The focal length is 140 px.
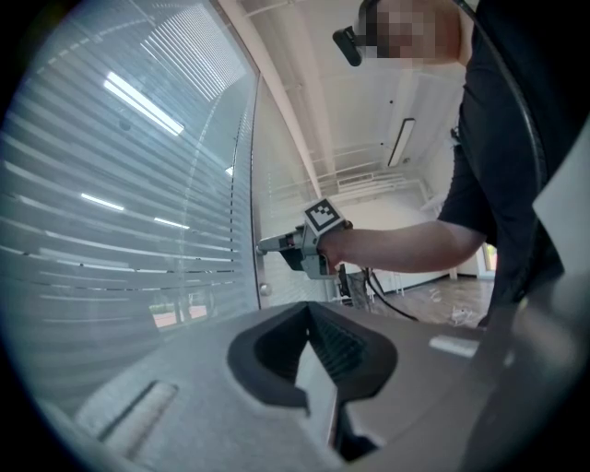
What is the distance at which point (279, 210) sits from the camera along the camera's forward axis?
57.7cm

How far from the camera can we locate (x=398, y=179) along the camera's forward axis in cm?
271.5

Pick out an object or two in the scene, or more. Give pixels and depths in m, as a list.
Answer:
- long strip light (402, 143): 1.628 m

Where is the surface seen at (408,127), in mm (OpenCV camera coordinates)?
(1498, -1453, 1336)

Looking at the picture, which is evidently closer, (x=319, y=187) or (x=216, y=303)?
(x=216, y=303)

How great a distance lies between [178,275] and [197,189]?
0.15 metres

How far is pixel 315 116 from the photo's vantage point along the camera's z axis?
5.917 ft

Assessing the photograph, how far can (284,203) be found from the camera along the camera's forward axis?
0.65 meters

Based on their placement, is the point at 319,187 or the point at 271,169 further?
the point at 319,187

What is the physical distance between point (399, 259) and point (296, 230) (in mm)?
204

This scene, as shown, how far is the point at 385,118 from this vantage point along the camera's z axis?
1.75 meters

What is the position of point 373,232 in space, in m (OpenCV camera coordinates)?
(0.142, -0.001, 0.248)

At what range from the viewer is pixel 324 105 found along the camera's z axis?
1616 millimetres

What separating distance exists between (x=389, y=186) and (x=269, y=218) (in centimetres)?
330.1

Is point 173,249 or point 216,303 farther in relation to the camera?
point 216,303

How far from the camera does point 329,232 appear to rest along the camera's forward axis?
10.45 inches

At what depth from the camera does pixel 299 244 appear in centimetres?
28.2

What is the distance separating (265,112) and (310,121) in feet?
5.74
